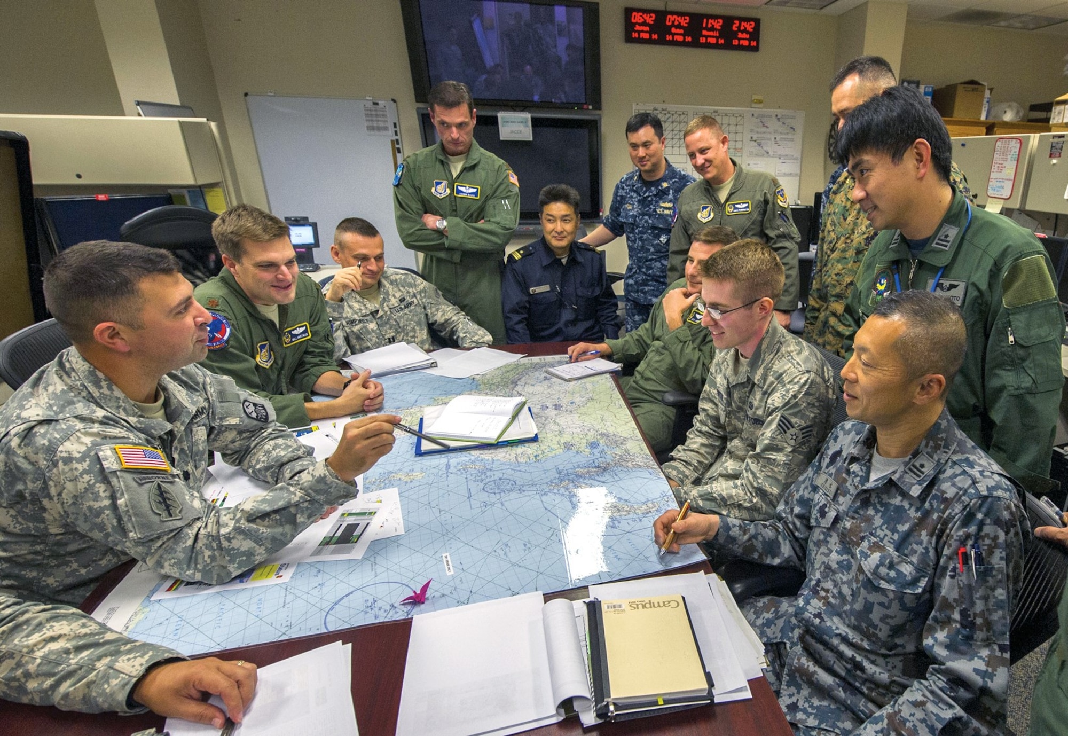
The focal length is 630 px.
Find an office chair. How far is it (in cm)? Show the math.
Position in the image: (769, 574)
Edges: (739, 602), (843, 359)
Span in pixels = √((843 − 739)² + (602 − 359)²) = 264 px
Real span ≈ 49.1 cm
Distance = focal length × real span / span in pixels = 630 × 49.1 / 264 = 117.2 cm
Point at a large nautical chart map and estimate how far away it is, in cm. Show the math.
Position in the image: (465, 519)
Edges: (141, 639), (645, 451)
Span in pixels = √((645 − 141)² + (639 − 451)²) = 538 px
Real span ≈ 96.3 cm
Distance = focal length × real span / span in pixels = 630 × 96.3 / 538 = 112.8 cm
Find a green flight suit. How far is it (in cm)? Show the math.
Position in the image: (468, 227)
Edges: (436, 144), (493, 341)
Span in pixels = √((493 − 436)² + (341 − 144)²) = 205 px
Real span ≈ 79.9 cm
Distance = focal length × real span / span in pixels = 630 × 79.9 / 205 = 245.5 cm
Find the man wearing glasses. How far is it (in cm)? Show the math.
Position in the image: (751, 393)
Edges: (744, 517), (759, 241)
Span in pixels = √((759 − 744)² + (517 − 241)²) = 276 px
Real span ≈ 63.2 cm
Distance = focal length × real span / span in pixels = 630 × 63.2 / 276 = 144.3 cm
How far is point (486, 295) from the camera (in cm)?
254.0
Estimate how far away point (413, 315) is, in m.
2.269
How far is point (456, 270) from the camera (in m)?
2.517
